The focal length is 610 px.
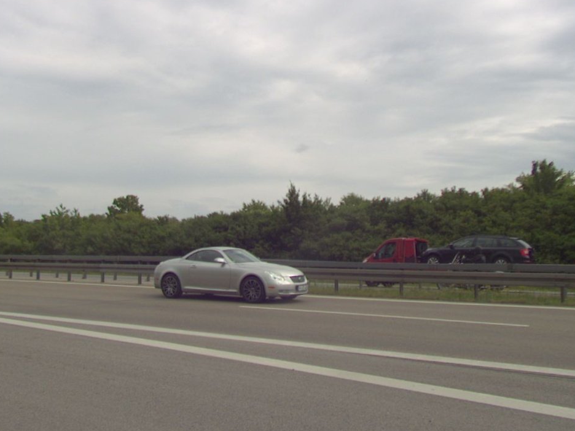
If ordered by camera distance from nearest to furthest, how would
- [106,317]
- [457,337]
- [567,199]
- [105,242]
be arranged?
[457,337]
[106,317]
[567,199]
[105,242]

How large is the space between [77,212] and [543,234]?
59.0 meters

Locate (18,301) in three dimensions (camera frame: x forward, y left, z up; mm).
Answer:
(15562, 7059, -2204)

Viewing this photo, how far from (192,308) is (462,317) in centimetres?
574

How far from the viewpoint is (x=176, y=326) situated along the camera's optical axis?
10.3 meters

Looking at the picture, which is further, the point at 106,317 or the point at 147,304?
the point at 147,304

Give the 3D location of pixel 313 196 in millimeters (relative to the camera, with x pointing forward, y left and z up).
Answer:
(41162, -1683, 1191)

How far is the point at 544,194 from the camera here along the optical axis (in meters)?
37.7

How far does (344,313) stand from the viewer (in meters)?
12.8

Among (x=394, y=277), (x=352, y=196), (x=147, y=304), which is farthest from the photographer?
(x=352, y=196)

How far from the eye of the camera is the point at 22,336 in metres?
9.40

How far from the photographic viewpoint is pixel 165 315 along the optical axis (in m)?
12.1

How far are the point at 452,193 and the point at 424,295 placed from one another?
2399cm

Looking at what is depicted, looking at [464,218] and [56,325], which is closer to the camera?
[56,325]

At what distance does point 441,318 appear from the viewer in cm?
1190

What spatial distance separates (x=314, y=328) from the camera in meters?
10.2

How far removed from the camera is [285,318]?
1200 cm

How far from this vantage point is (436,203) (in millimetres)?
41138

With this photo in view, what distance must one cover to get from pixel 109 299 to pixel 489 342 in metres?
10.7

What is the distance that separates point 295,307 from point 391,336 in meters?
4.84

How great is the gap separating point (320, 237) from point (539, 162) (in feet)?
45.4

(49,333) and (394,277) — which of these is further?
(394,277)

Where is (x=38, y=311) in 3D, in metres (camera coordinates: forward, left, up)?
(12.92, 5.43, -2.04)
